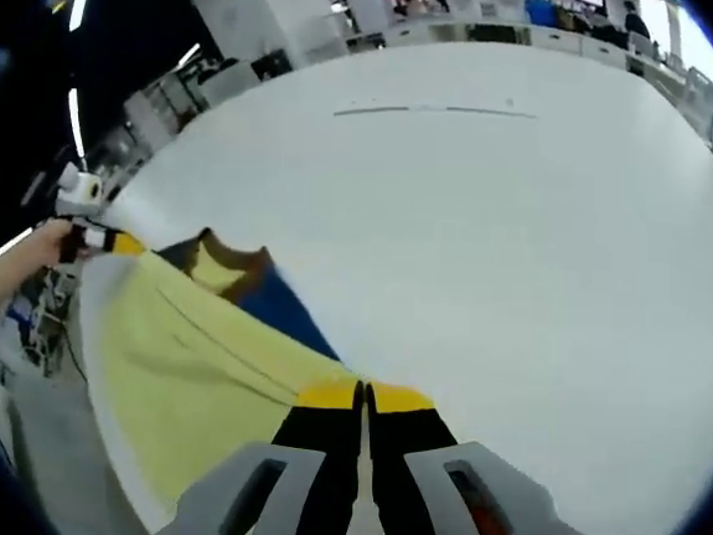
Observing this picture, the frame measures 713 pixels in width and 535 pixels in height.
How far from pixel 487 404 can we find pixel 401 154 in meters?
0.221

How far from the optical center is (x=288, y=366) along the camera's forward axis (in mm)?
144

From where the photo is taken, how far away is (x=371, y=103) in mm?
343

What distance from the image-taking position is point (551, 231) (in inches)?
5.43

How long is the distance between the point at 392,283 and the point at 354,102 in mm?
352

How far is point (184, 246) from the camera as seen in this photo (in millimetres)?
272

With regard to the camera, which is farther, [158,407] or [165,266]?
[165,266]

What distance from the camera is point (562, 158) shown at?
169 mm

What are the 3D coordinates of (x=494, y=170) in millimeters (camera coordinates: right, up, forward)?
(112, 80, 185)

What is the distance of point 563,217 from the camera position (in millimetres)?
139

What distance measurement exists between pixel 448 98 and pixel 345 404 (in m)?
0.368

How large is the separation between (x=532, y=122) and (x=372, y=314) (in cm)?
27.0

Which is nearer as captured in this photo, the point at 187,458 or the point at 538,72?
the point at 187,458

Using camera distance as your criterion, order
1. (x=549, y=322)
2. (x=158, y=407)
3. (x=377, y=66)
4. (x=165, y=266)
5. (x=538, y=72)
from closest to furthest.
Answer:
(x=549, y=322) → (x=158, y=407) → (x=165, y=266) → (x=538, y=72) → (x=377, y=66)

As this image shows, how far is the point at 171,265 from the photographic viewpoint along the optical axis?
25.7cm

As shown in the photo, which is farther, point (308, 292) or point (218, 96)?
point (218, 96)

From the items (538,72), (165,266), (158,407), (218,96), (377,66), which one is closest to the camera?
(158,407)

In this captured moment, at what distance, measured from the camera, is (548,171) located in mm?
166

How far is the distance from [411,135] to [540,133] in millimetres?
141

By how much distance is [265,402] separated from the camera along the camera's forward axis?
0.138m

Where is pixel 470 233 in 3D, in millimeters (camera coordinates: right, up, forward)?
(74, 22, 159)

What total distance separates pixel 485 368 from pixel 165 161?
1186 millimetres

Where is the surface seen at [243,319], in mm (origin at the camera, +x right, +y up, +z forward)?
(-76, -35, 163)
